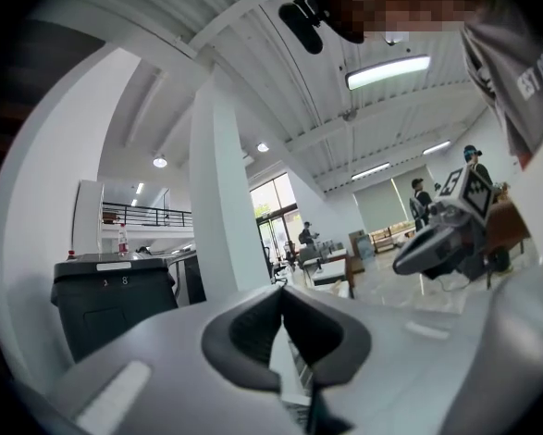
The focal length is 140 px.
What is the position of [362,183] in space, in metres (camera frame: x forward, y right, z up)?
(4.666, 3.457, 1.296)

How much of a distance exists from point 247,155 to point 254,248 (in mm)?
5898

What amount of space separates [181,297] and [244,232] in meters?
0.78

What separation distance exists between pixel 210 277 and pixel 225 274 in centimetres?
11.0

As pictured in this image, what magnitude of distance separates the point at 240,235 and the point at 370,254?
537.8 centimetres

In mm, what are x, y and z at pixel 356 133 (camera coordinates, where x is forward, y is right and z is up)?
(2298, 1716, 1710)

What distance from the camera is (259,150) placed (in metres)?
5.39

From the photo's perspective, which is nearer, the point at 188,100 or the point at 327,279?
the point at 327,279

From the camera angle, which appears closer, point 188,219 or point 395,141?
point 395,141

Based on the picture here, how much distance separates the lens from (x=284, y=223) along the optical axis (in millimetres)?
6032

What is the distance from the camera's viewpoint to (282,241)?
5.87 m

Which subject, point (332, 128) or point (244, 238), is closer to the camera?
point (244, 238)

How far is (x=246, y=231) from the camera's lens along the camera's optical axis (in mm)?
612

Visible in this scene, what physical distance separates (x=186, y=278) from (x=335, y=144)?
128.16 inches

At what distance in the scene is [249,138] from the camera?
15.289ft

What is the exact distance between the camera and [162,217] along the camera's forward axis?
17.138 feet

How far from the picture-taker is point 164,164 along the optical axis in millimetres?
4563

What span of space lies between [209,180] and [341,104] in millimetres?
2137

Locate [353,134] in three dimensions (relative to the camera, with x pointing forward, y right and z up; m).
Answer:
(2.316, 1.655, 1.687)

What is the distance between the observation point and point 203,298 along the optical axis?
0.76 m

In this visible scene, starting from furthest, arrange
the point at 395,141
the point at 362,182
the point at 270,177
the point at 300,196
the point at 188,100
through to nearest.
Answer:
the point at 270,177 > the point at 300,196 > the point at 362,182 > the point at 188,100 > the point at 395,141

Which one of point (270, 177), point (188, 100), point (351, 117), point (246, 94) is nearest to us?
point (246, 94)

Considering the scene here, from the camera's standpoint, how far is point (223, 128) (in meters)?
0.69
